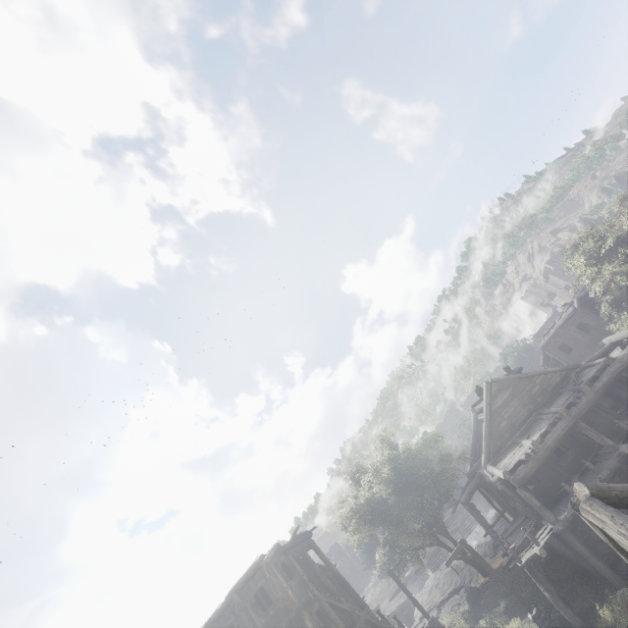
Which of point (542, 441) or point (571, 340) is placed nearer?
point (542, 441)

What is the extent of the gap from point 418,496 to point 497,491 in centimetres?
771

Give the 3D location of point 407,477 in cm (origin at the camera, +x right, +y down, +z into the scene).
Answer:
(795, 1386, 2664)

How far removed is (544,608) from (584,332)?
1947cm

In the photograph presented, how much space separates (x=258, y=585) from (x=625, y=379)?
23402mm

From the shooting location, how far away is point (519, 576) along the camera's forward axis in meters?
20.0

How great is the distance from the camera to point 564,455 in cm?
1714

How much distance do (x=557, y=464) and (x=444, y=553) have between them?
44.4m

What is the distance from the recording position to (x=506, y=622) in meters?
16.8

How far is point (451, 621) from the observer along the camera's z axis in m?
22.6

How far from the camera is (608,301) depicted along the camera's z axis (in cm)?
2305

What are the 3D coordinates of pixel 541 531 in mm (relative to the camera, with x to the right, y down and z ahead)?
(11270, 10783, 15578)

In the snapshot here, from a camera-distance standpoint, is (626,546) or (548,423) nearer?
(626,546)

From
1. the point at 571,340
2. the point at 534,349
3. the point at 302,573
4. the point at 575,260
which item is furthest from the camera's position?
the point at 534,349

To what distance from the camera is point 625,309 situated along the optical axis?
23.0 m

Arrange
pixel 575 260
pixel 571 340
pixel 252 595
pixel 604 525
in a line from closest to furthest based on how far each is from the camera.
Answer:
pixel 604 525 < pixel 252 595 < pixel 575 260 < pixel 571 340

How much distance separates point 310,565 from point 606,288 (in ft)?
100

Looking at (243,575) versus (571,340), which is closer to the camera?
(243,575)

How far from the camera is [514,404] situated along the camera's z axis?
1945 centimetres

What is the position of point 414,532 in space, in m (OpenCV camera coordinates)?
(8.28, 17.97, 25.84)

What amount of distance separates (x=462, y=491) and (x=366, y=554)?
158 feet

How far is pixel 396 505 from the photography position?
25.9m

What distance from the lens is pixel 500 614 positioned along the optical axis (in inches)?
715
